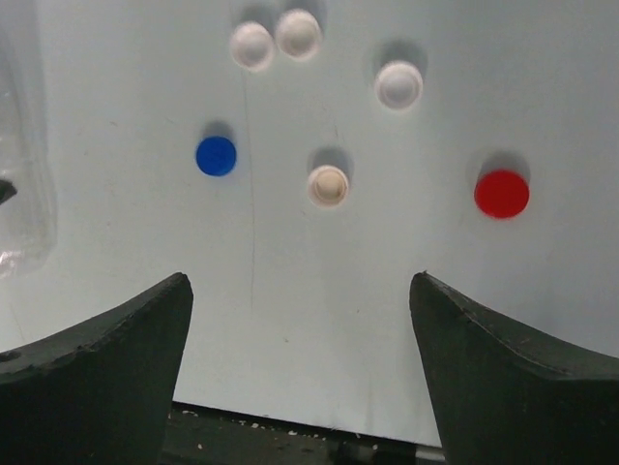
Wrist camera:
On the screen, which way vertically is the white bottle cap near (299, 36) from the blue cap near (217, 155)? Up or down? up
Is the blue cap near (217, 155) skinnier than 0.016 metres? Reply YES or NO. NO.
